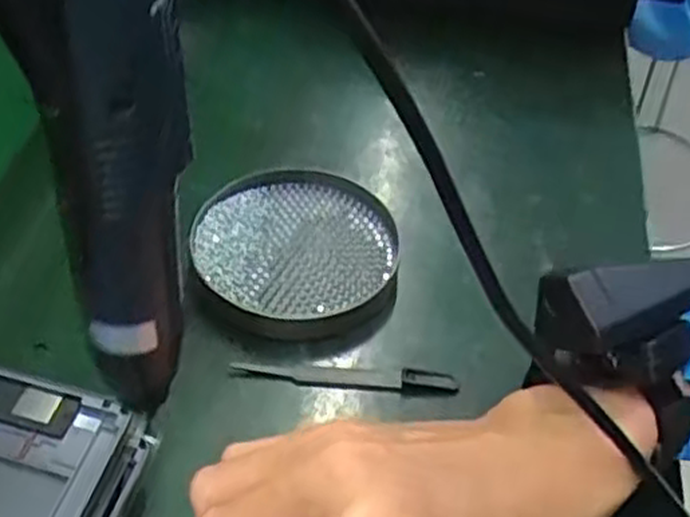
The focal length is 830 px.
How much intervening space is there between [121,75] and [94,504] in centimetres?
18.9

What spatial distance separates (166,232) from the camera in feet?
0.80

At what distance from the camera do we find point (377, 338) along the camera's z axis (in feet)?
1.42

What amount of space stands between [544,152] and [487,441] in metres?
0.31

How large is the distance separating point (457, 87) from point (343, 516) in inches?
16.28

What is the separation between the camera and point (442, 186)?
0.767 ft

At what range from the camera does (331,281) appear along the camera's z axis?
45.1 centimetres

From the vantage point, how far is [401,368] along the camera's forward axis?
421 mm

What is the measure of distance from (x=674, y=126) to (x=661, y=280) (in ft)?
5.89

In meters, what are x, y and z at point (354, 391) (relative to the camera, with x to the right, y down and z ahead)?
(0.005, 0.066, 0.413)

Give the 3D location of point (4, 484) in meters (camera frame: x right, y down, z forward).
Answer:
(-0.130, 0.087, 0.312)

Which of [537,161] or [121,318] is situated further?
[537,161]

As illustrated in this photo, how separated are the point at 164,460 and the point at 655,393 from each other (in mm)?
217

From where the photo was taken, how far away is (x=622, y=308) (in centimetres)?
30.8

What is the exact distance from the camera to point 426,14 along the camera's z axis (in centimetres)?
74.0

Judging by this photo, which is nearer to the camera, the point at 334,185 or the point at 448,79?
the point at 334,185

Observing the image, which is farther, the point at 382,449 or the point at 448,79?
the point at 448,79

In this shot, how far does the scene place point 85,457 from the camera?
1.058 feet

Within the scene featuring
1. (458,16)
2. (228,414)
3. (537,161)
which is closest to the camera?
(228,414)

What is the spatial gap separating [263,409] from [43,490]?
0.396 feet

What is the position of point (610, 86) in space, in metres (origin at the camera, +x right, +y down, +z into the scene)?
(0.180, -0.117, 0.574)

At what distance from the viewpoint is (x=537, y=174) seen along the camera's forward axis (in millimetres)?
551

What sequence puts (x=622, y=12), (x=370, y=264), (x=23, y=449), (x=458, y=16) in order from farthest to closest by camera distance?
(x=458, y=16), (x=622, y=12), (x=370, y=264), (x=23, y=449)
